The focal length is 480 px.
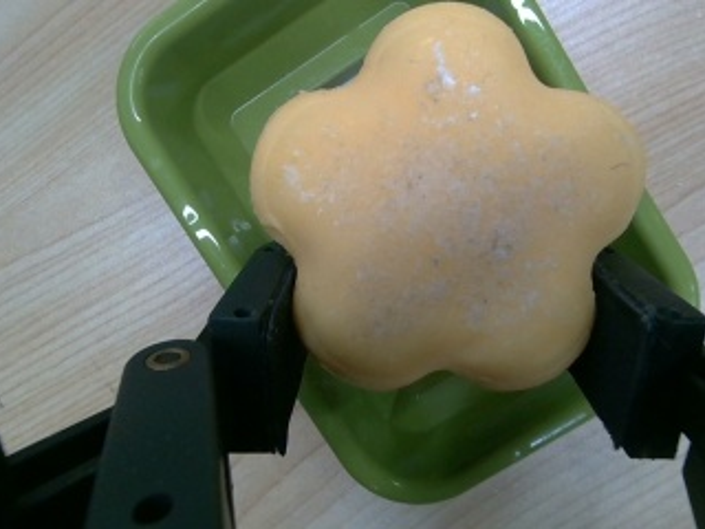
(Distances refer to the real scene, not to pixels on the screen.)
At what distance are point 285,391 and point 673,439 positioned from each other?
0.061m

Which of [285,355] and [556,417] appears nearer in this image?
[285,355]

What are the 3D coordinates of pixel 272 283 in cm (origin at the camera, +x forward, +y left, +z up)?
(8.0, 1.3, -0.3)

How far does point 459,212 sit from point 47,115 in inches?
5.62

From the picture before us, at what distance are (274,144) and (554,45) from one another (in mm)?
59

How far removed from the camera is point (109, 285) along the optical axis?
0.511ft

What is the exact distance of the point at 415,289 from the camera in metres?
0.072

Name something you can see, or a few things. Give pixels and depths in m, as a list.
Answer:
- orange flower-shaped soap [446,199]: 0.069 m
- green dish [181,89]: 0.123 m

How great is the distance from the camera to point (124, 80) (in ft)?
0.364

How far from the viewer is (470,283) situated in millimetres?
72

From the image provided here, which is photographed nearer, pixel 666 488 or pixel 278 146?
pixel 278 146

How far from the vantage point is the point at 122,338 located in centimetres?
15.7

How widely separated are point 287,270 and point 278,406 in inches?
0.91

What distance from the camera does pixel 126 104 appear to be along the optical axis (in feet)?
0.365

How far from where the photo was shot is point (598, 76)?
0.432 ft

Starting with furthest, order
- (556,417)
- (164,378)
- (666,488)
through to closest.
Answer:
(666,488) → (556,417) → (164,378)

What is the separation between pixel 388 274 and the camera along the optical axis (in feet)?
0.235

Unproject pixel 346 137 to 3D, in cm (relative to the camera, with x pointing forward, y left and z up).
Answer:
(7.2, 0.1, 1.9)
